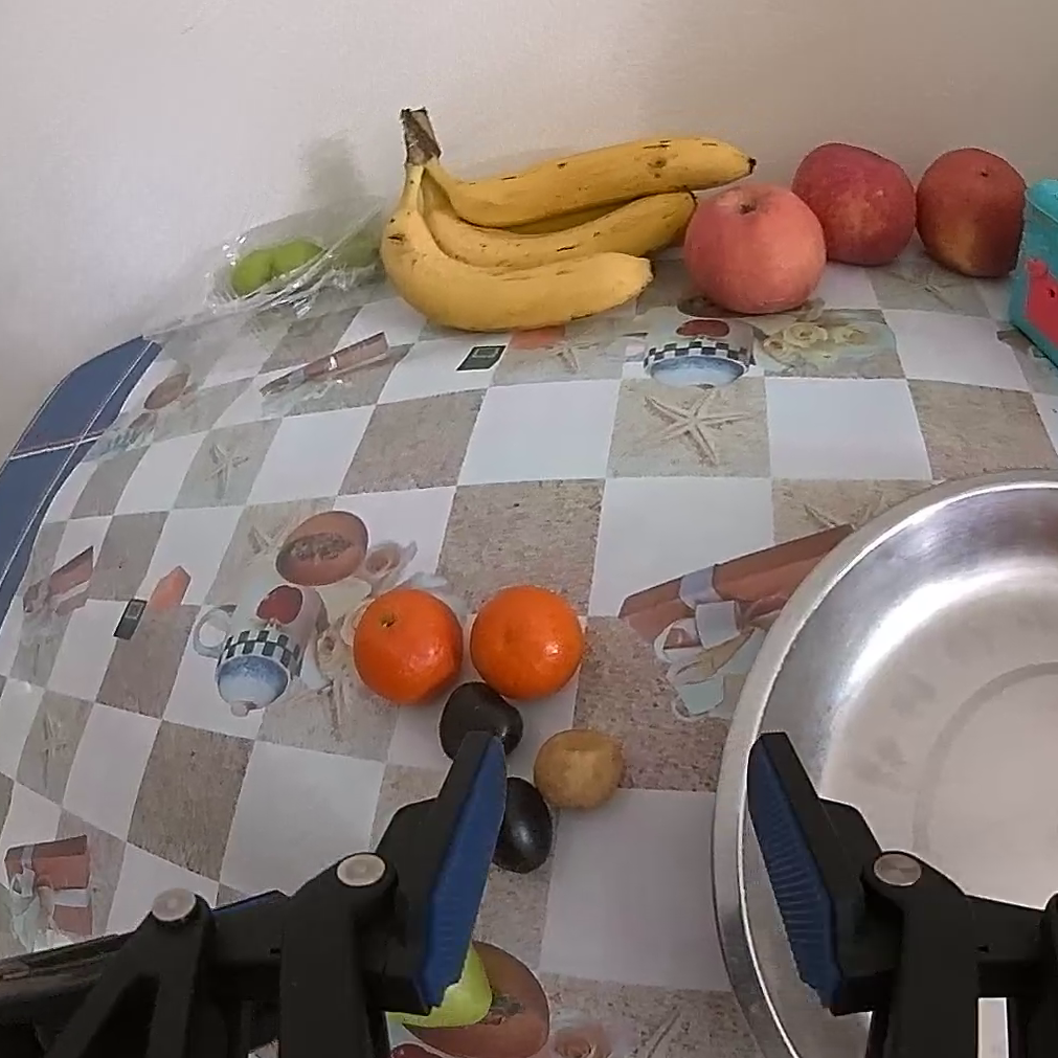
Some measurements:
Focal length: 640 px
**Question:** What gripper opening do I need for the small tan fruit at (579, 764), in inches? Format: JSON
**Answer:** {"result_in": 1.0}

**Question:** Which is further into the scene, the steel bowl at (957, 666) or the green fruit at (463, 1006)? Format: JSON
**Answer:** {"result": "steel bowl"}

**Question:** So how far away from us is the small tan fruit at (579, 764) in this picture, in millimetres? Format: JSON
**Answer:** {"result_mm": 179}

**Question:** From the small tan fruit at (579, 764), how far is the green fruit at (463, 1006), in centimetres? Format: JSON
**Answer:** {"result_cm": 8.1}

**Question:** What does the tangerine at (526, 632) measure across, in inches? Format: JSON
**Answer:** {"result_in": 1.4}

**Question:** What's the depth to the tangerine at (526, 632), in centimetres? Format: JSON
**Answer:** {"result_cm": 19.5}

